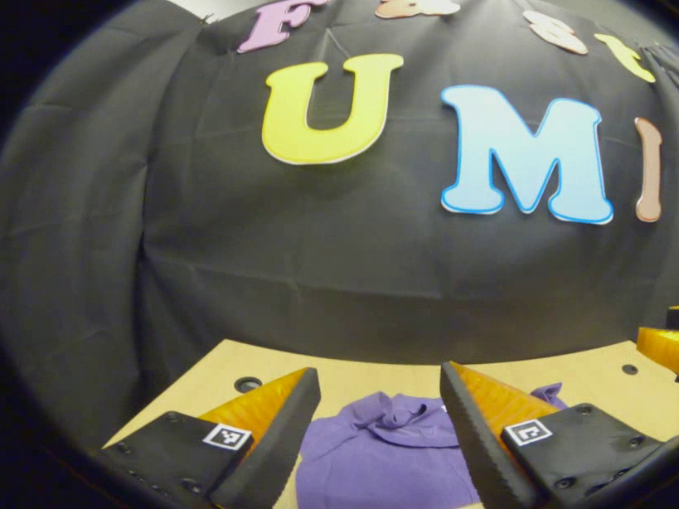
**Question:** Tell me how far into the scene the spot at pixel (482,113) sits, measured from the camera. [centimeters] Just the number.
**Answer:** 44

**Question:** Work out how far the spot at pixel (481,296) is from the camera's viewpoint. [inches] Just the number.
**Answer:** 19

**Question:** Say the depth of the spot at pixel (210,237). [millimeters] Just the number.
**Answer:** 670

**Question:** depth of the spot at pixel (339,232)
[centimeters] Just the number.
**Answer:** 56

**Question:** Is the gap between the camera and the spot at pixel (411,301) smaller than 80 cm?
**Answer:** yes

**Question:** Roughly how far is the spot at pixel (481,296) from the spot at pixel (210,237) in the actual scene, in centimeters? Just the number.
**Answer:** 69

